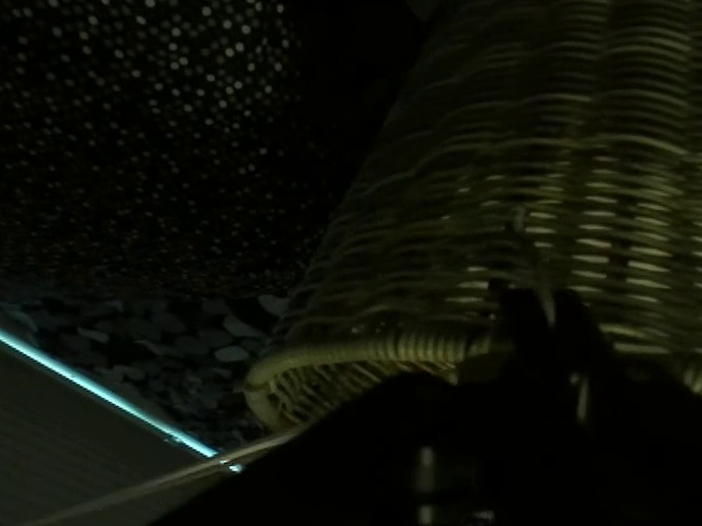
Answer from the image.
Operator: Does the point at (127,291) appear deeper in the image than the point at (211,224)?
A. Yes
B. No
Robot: A
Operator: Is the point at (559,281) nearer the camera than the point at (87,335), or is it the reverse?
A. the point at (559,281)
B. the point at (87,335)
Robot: A
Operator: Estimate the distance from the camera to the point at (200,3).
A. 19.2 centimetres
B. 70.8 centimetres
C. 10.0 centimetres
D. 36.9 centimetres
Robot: D
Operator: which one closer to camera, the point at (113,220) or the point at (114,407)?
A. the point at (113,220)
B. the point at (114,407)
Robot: A
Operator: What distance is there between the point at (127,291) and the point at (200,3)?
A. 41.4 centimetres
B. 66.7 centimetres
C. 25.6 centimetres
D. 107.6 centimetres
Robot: C
